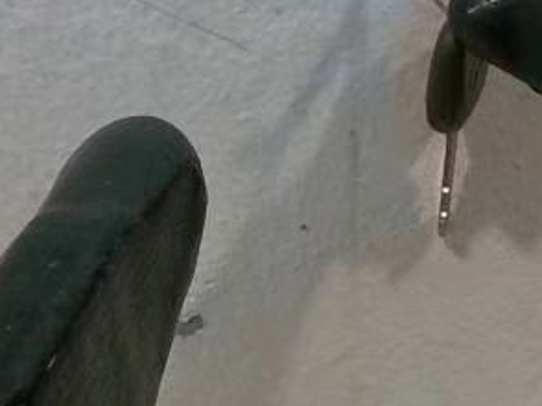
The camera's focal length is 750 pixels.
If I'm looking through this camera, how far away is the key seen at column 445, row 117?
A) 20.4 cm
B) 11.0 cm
A
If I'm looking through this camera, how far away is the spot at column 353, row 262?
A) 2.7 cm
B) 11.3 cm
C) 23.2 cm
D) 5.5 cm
C
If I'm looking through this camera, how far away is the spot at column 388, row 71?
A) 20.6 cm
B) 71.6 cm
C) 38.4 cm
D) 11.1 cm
A
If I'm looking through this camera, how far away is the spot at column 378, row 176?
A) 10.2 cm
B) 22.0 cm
B
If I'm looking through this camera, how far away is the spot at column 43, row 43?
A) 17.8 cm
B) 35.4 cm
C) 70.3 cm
A
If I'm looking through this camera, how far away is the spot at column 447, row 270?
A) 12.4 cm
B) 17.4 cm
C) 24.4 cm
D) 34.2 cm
C
